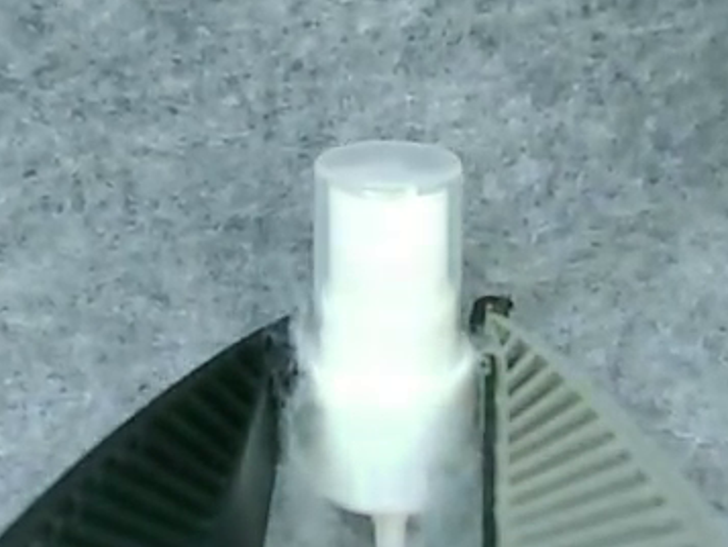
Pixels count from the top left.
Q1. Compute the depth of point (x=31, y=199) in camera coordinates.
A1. 13.4 centimetres.

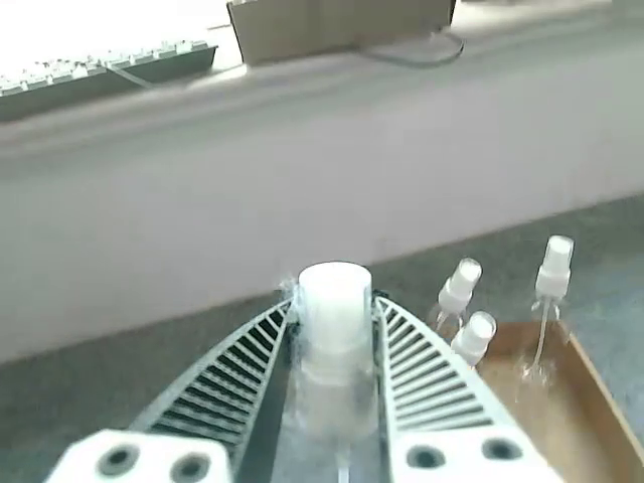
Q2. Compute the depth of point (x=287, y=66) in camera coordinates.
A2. 40.3 centimetres.

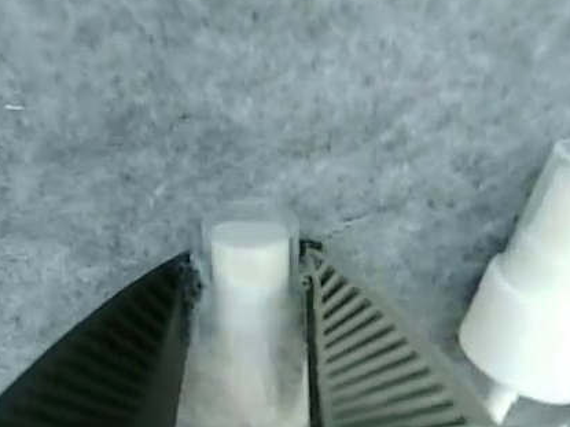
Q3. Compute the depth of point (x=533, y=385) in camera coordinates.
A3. 10.6 centimetres.

